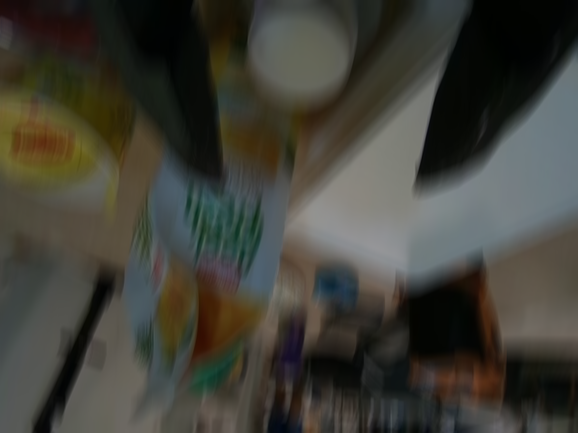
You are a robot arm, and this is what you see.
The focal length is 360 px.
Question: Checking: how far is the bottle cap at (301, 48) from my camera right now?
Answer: 12.7 cm

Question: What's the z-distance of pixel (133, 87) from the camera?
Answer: 6.6 cm

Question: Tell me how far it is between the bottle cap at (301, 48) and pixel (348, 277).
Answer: 41.5 cm

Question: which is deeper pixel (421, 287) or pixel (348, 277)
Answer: Pixel (348, 277)

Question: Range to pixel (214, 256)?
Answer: 15.8 cm

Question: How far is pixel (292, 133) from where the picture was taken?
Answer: 21.4 cm

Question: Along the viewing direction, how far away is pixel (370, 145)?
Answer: 19.6 cm

